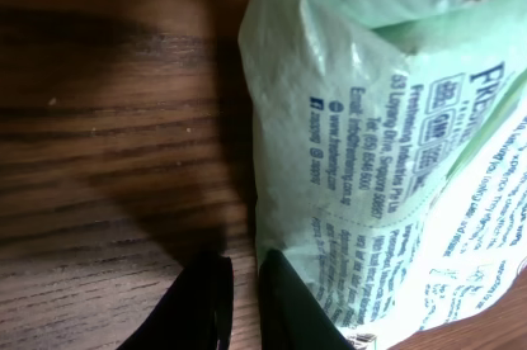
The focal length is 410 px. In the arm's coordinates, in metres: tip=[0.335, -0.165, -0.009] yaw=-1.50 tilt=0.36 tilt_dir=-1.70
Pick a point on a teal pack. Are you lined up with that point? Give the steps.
Teal pack: pixel (445, 83)
Spot straight below the gripper: (234, 268)
Offset right in the picture: about 0.030 m
Offset up in the picture: about 0.050 m
Picture right, in the arm's axes = (cos(yaw), sin(yaw)) = (cos(-1.50), sin(-1.50)) = (0.071, -0.997)
Picture up, in the arm's axes = (-sin(yaw), cos(yaw)) = (0.997, 0.071)
Move = offset right * picture right + offset up * picture up = 0.030 * (0.071, -0.997) + 0.050 * (0.997, 0.071) = (0.052, -0.026) m
Goal = tip + move = (0.335, -0.165) + (0.052, -0.026) = (0.387, -0.191) m
Length of the move = sqrt(0.052^2 + (-0.026)^2) = 0.058 m
Lined up (within 0.02 m)? 0.058 >= 0.02, so no
